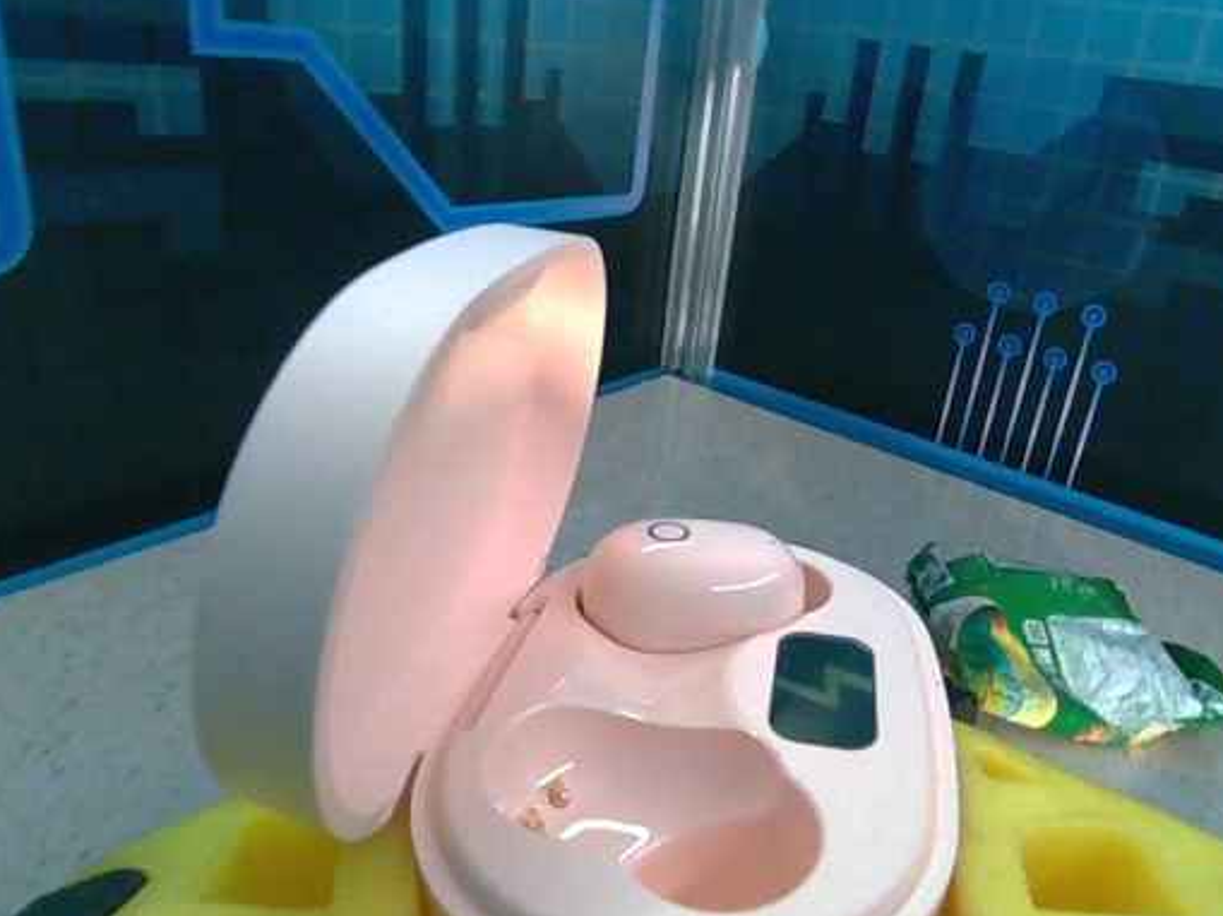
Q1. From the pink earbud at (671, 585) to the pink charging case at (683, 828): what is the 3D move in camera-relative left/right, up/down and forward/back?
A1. Right 0.001 m, then down 0.015 m, then back 0.017 m

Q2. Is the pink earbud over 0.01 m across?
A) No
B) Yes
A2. B

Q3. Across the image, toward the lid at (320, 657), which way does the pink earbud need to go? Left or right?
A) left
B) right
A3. A

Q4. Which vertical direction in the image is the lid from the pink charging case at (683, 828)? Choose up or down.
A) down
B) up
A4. B

